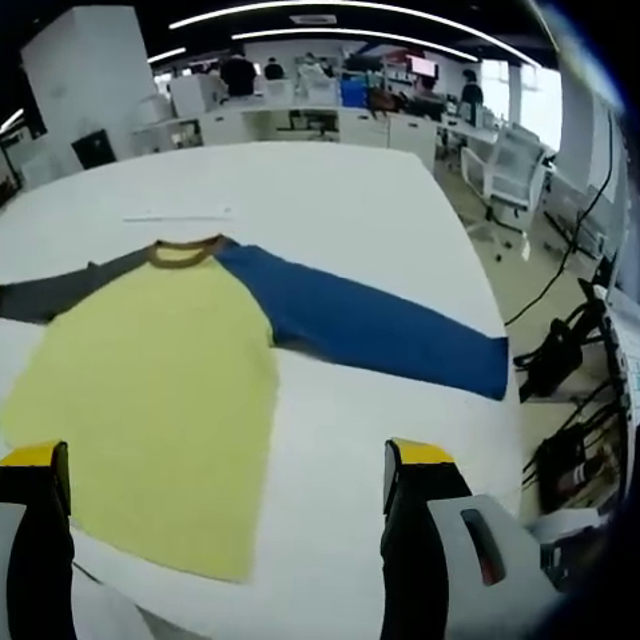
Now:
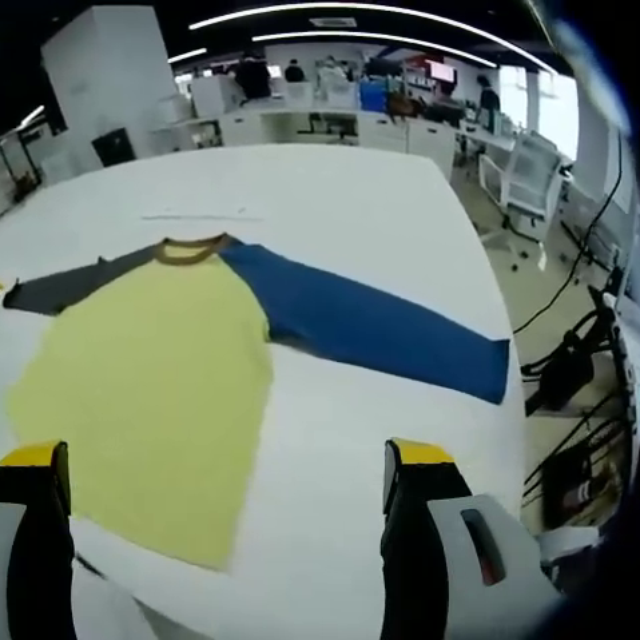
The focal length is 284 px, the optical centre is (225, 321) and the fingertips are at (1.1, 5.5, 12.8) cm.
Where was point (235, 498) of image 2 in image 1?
[247, 507]
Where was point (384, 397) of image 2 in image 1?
[386, 398]
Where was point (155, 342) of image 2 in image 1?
[154, 348]
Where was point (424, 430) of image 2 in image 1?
[424, 429]
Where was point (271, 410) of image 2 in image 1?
[279, 416]
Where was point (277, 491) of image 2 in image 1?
[288, 497]
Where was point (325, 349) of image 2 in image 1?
[327, 351]
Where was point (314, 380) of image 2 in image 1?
[320, 384]
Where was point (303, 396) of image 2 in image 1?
[310, 400]
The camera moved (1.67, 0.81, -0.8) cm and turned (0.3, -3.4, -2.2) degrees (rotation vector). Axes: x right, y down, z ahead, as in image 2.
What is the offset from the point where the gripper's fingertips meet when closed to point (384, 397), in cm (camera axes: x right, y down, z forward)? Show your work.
In image 1: (386, 398)
Lens distortion: too large to triangulate
Depth by eye ≈ 23.4 cm
Right of the camera ≈ 15.1 cm
Down from the camera ≈ 7.3 cm
From the fingertips = (right, down, depth) - fingertips = (15.1, 7.3, 23.4) - (1.1, 5.5, 12.8) = (14.0, 1.8, 10.6) cm
Between the fingers? no
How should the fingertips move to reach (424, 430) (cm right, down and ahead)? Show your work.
In image 1: (424, 429)
Lens distortion: too large to triangulate
Depth by eye ≈ 20.0 cm
Right of the camera ≈ 18.3 cm
Down from the camera ≈ 10.1 cm
From the fingertips = (right, down, depth) - fingertips = (18.3, 10.1, 20.0) - (1.1, 5.5, 12.8) = (17.2, 4.6, 7.2) cm
Between the fingers? no
